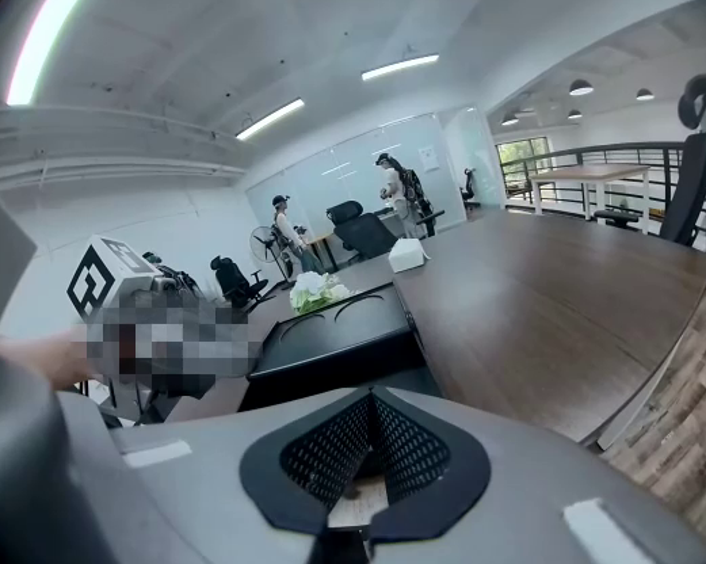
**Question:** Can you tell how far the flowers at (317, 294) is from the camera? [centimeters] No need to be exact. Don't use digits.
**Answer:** Forty-seven centimetres

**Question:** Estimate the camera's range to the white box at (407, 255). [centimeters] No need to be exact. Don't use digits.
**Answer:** Fifty-six centimetres

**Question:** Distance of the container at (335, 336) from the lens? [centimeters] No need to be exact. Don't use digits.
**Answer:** Twenty-seven centimetres

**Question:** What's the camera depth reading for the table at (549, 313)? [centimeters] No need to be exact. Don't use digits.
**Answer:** Twenty-one centimetres

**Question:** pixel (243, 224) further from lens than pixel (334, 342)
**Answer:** Yes

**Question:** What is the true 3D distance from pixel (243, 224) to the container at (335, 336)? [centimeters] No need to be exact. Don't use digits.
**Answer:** Four hundred sixty-three centimetres

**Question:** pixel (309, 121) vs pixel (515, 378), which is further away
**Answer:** Pixel (309, 121)

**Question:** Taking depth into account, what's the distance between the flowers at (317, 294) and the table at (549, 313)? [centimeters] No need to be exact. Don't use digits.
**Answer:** Forty-four centimetres

